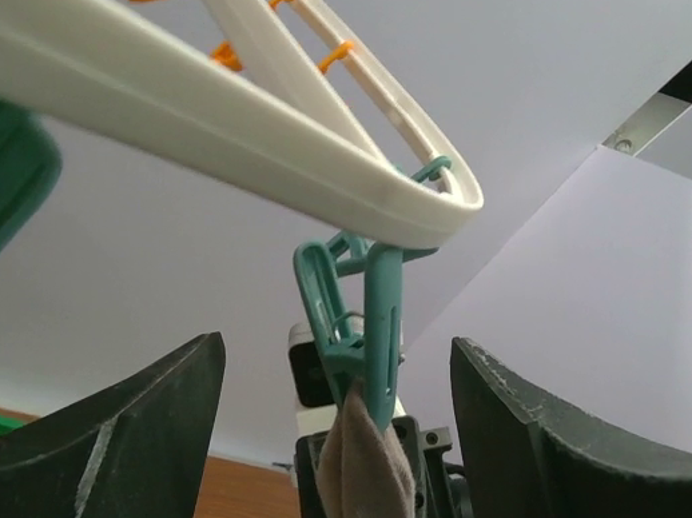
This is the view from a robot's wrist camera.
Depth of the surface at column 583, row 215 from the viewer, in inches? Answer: approximately 38.8in
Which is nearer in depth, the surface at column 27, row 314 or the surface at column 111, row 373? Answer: the surface at column 27, row 314
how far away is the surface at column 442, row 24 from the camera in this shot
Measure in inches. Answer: approximately 27.2in
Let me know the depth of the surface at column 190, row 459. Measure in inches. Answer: approximately 4.6in
